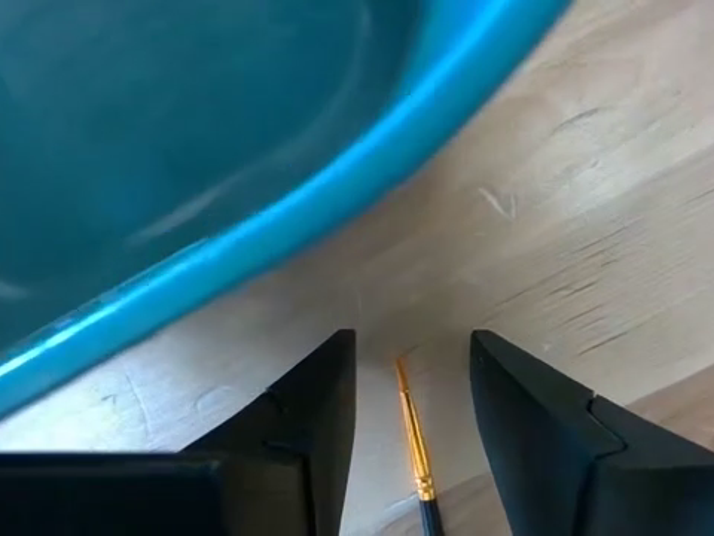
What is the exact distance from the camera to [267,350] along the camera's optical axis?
10.9 centimetres

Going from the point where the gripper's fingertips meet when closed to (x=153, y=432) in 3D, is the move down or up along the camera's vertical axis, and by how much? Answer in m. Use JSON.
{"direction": "down", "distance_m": 0.019}

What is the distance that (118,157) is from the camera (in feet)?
0.345

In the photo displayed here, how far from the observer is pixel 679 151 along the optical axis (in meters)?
0.094

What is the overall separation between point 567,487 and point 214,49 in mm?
100

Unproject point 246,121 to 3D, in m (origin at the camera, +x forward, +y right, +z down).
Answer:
(0.102, -0.023, -0.031)

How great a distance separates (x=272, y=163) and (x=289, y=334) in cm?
3.7

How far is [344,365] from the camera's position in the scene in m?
0.088

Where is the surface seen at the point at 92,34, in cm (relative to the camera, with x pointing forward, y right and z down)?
(9.9, -5.4, -4.8)

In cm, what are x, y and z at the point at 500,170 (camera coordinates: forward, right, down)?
(9.7, 2.9, -2.0)

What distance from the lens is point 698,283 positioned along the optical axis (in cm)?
9.9

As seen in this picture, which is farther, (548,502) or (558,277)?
(558,277)

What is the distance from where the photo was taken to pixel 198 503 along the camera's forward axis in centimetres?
3.5

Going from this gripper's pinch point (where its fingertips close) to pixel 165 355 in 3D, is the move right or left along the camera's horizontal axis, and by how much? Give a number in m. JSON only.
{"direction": "left", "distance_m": 0.056}

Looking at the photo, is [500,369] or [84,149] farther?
[84,149]

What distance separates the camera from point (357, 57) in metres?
0.095

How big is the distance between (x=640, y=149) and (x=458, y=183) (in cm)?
3.6

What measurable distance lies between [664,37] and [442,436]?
0.093m

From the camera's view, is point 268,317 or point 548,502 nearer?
point 548,502

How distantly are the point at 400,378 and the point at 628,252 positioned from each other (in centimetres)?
5.5

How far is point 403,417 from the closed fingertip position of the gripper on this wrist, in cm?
1.4

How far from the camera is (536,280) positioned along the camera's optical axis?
0.331 feet

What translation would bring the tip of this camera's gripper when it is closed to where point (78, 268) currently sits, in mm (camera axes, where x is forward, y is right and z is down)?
(2, -76, -20)

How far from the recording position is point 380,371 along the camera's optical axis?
0.108 metres

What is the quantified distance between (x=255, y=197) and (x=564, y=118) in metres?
0.065
